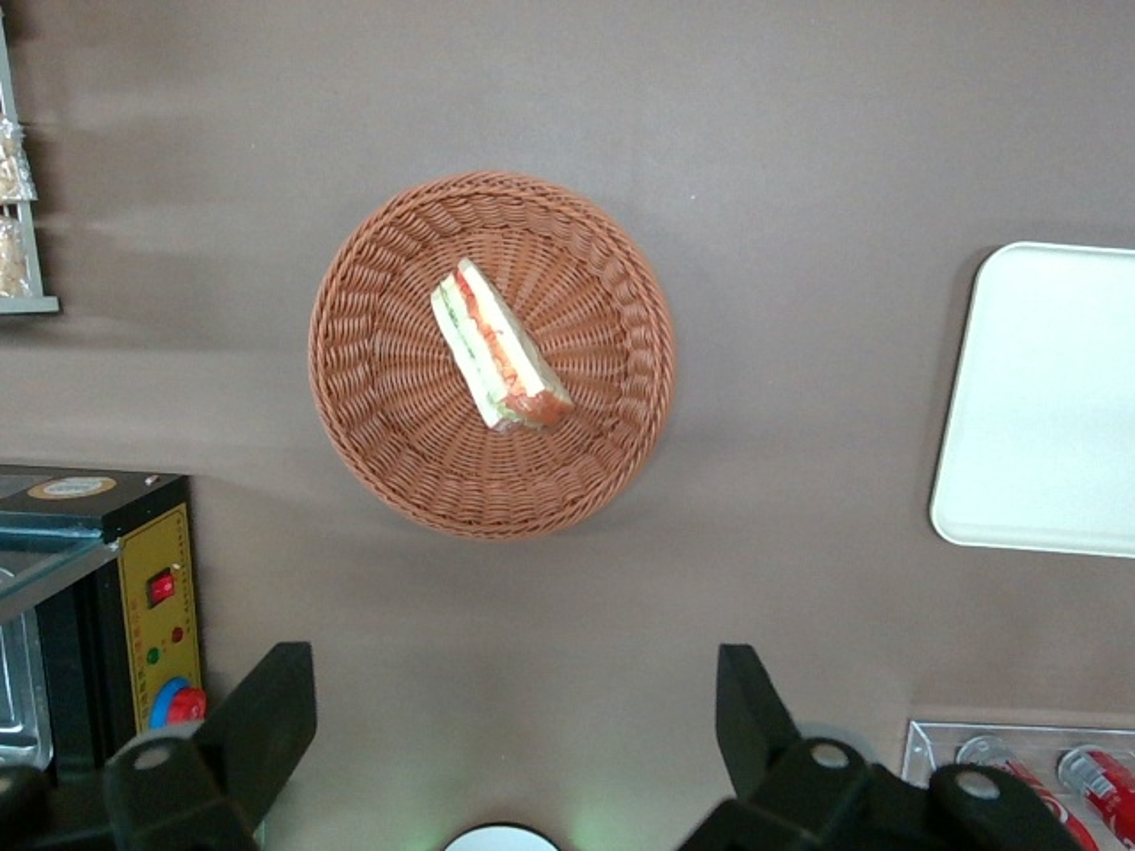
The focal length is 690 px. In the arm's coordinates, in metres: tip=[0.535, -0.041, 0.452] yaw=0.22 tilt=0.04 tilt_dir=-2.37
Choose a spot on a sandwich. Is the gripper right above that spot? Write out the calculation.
Sandwich: at (497, 350)
Spot straight below the gripper: (572, 406)
Error right in the picture ≈ -0.053 m
Error up in the picture ≈ 0.049 m
Picture right, in the arm's axes = (cos(yaw), sin(yaw)) = (cos(0.22), sin(0.22)) = (0.976, 0.218)
Picture up, in the arm's axes = (-sin(yaw), cos(yaw)) = (-0.218, 0.976)
Move = error right × picture right + error up × picture up = -0.053 × (0.976, 0.218) + 0.049 × (-0.218, 0.976) = (-0.062, 0.036) m
New position = tip + move = (0.535, -0.041) + (-0.062, 0.036) = (0.473, -0.005) m
Length of the move = √((-0.062)² + 0.036²) = 0.072 m
Lined up (within 0.02 m)? 0.072 ≥ 0.02, so no
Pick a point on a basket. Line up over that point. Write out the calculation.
Basket: at (382, 461)
Spot straight below the gripper: (572, 406)
Error right in the picture ≈ -0.163 m
Error up in the picture ≈ -0.050 m
Picture right, in the arm's axes = (cos(yaw), sin(yaw)) = (cos(0.22), sin(0.22)) = (0.976, 0.218)
Picture up, in the arm's axes = (-sin(yaw), cos(yaw)) = (-0.218, 0.976)
Move = error right × picture right + error up × picture up = -0.163 × (0.976, 0.218) + (-0.050) × (-0.218, 0.976) = (-0.148, -0.084) m
New position = tip + move = (0.535, -0.041) + (-0.148, -0.084) = (0.387, -0.125) m
Length of the move = √((-0.148)² + (-0.084)²) = 0.170 m
Lined up already (within 0.02 m)? 0.170 ≥ 0.02, so no
